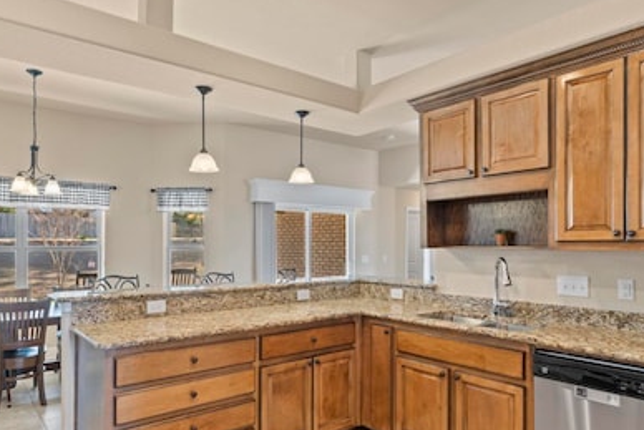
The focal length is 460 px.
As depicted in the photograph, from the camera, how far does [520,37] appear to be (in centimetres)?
286

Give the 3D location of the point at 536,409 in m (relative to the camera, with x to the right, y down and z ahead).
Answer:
(1.07, 0.98, 2.33)

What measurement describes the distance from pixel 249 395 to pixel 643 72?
8.75ft

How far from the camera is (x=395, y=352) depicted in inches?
120

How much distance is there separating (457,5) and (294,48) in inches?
50.9

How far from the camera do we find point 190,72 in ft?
9.38

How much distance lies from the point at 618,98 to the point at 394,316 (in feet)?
5.67

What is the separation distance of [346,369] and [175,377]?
1254 mm

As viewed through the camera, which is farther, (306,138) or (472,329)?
(306,138)

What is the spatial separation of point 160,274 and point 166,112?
2102mm

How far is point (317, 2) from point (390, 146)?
16.0 ft

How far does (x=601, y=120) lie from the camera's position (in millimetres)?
2544

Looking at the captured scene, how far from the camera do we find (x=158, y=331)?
2441 mm

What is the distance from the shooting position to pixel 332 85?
3.61 meters

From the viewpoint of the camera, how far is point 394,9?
3053 mm

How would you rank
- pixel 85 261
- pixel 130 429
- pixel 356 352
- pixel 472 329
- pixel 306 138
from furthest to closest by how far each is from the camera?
pixel 306 138, pixel 85 261, pixel 356 352, pixel 472 329, pixel 130 429

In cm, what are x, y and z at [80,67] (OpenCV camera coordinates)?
(-147, -89, 277)

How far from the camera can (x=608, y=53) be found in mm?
2531

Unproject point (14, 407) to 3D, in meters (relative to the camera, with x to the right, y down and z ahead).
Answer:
(-2.63, 1.64, 3.71)

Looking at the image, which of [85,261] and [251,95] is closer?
[251,95]

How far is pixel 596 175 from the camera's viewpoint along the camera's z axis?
2553 mm

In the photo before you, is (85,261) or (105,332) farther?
(85,261)

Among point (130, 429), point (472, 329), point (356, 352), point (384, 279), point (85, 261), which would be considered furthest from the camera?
point (85, 261)
